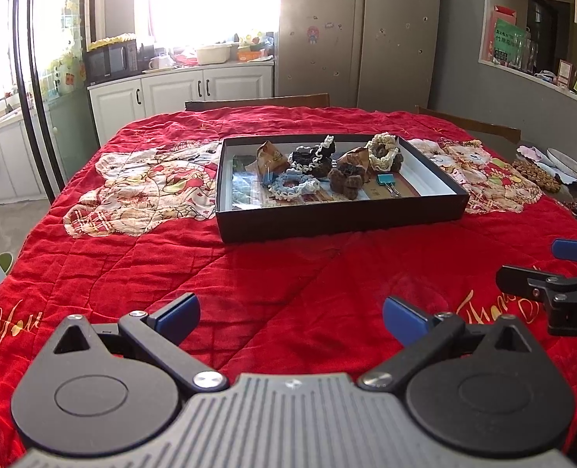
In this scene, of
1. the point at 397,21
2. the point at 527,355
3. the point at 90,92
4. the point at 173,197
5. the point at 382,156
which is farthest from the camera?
the point at 90,92

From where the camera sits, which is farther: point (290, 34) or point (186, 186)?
point (290, 34)

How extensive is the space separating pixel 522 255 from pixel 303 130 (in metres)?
0.481

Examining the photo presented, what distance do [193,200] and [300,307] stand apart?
0.211 meters

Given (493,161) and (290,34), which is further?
(290,34)

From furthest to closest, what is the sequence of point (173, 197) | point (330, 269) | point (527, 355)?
point (173, 197), point (330, 269), point (527, 355)

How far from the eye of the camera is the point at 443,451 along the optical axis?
0.036 metres

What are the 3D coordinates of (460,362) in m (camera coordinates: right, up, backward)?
(0.044, -0.034, -0.060)

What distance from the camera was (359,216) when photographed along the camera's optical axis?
318 mm

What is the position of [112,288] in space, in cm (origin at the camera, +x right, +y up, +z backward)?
(-18.0, -5.7, -25.4)

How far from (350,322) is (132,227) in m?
0.278

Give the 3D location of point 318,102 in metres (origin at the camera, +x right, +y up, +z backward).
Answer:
(0.092, 0.412, -0.845)

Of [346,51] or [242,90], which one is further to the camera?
[242,90]

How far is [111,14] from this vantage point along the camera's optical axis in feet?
4.907

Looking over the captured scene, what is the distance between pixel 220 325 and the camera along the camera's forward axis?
0.230m

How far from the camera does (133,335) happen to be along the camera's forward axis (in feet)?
0.260

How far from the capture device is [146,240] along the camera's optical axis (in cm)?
31.2

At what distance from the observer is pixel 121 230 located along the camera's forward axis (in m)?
0.322

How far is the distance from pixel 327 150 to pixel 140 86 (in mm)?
1866

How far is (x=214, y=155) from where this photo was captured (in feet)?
1.615

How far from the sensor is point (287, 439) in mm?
43

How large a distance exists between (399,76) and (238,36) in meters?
1.216

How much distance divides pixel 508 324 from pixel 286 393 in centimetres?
7.9
